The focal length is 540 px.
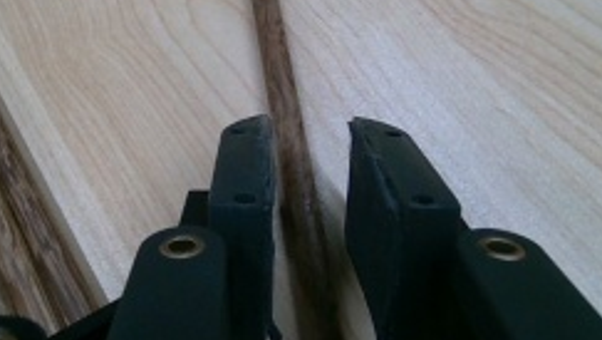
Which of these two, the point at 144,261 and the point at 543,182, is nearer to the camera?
the point at 144,261

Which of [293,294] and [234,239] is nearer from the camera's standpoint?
[234,239]

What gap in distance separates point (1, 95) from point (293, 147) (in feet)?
0.233

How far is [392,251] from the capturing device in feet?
0.246

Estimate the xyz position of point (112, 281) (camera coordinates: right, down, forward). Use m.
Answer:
(-0.037, 0.022, 0.105)

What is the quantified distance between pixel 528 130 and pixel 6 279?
114 mm

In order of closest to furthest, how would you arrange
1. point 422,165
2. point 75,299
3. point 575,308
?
point 575,308, point 422,165, point 75,299

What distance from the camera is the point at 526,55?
130mm

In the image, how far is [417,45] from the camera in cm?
13.1

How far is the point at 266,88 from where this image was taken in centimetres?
12.5

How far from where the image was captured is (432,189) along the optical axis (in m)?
0.076

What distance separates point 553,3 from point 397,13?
0.039 meters

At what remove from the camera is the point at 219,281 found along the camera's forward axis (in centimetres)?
6.4

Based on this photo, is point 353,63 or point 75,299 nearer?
point 75,299

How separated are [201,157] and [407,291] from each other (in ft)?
0.192

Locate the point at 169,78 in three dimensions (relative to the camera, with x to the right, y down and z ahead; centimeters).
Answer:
(-3.1, -2.2, 12.6)

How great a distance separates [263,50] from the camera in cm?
13.0

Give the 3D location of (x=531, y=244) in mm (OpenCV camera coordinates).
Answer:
(30, 9, 72)

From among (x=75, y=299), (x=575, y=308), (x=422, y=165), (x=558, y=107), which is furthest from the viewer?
(x=558, y=107)

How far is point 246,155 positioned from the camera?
0.085m

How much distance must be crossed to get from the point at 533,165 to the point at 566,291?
0.059 meters

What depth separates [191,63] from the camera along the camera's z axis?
128mm

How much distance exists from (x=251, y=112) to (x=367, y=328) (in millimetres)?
52
